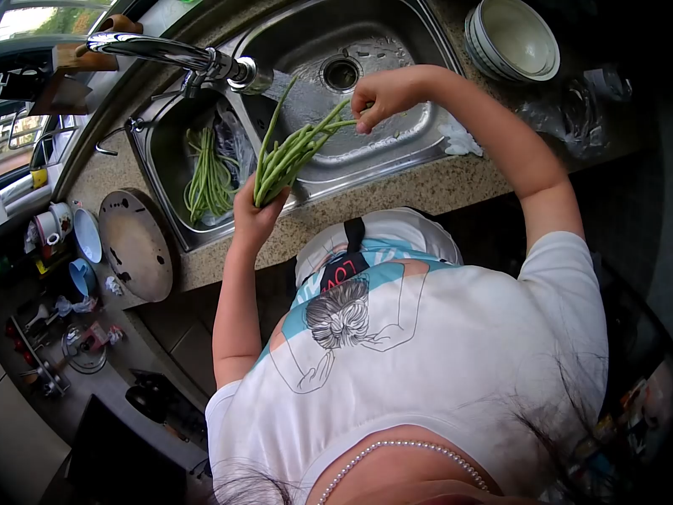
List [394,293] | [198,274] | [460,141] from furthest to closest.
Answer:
1. [198,274]
2. [460,141]
3. [394,293]

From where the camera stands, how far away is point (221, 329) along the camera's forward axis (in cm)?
36.5

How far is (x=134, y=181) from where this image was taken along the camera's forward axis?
1.764 feet

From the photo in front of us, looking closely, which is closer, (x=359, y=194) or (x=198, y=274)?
(x=359, y=194)

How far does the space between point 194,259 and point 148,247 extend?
14.4 cm

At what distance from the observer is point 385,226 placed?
391 millimetres

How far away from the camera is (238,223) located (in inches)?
13.76

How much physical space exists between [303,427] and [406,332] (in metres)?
0.114

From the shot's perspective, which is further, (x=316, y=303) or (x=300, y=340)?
(x=316, y=303)

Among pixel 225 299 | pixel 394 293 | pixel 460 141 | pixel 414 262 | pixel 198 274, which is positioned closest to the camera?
pixel 394 293

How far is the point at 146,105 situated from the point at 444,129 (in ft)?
2.374

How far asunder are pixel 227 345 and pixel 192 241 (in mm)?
399

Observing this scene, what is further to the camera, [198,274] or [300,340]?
[198,274]

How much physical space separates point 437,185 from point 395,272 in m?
0.308

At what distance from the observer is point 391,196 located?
0.482 m

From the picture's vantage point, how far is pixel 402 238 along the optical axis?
376 mm

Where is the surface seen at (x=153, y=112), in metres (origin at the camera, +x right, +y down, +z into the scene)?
(-0.478, -0.372, 0.485)

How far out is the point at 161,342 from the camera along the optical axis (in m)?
0.996

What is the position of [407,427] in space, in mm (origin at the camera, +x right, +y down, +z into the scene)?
(55, 129, 155)

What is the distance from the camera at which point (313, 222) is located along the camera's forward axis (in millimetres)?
528

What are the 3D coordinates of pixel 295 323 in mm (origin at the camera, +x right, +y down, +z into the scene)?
(-38, 67, 235)

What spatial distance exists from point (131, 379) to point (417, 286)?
1686mm

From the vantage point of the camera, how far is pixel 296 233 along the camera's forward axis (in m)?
0.545
